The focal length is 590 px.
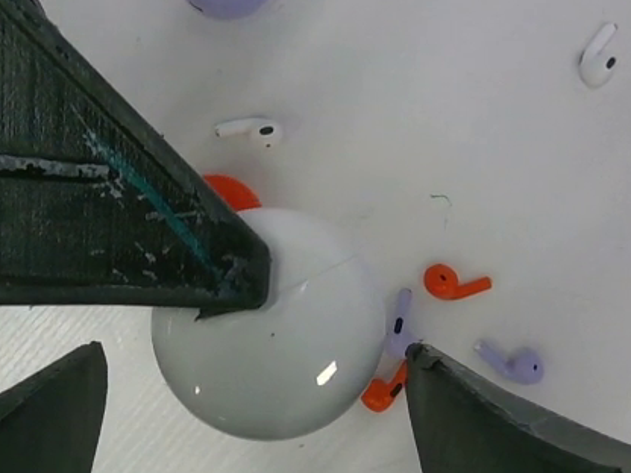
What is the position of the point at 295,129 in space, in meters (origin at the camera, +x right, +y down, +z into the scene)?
(-0.011, -0.051, 0.294)

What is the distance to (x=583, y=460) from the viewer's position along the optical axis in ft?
0.258

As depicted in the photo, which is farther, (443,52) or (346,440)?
(443,52)

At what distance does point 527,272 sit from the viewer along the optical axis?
11.55 inches

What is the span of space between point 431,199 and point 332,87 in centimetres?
7.3

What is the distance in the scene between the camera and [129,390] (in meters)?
0.273

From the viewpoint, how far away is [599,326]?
11.52 inches

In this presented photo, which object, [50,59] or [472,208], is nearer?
[50,59]

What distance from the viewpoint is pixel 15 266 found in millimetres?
98

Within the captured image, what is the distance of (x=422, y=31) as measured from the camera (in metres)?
0.304

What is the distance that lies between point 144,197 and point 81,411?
0.051 metres

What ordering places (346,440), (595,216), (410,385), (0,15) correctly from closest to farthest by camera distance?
(0,15)
(410,385)
(346,440)
(595,216)

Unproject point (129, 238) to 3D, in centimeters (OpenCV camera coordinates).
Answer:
(-3.3, 0.0, 10.3)

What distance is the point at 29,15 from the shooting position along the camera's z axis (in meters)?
0.092

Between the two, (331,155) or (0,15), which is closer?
(0,15)

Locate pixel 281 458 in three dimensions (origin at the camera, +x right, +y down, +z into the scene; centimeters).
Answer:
(-1.6, 10.6, 27.4)

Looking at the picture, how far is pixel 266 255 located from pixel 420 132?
0.204m

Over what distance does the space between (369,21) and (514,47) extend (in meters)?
0.072

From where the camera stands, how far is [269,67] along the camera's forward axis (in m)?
0.296

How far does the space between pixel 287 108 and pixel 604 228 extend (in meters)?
0.164

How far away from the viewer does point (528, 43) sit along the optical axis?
1.007 ft

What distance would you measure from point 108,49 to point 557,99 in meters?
0.221

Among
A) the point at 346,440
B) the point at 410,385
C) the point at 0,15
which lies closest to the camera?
the point at 0,15
